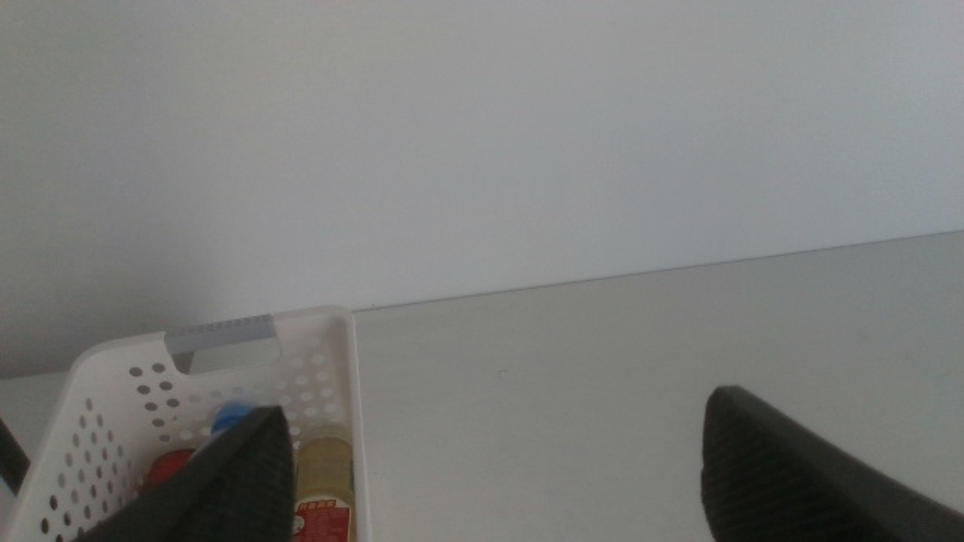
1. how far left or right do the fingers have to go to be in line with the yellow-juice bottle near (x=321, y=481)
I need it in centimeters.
Maybe 11.5 cm left.
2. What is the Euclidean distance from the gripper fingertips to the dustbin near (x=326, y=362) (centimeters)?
Close to 39.1 cm.
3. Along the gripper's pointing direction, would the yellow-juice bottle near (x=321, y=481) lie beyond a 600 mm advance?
nope
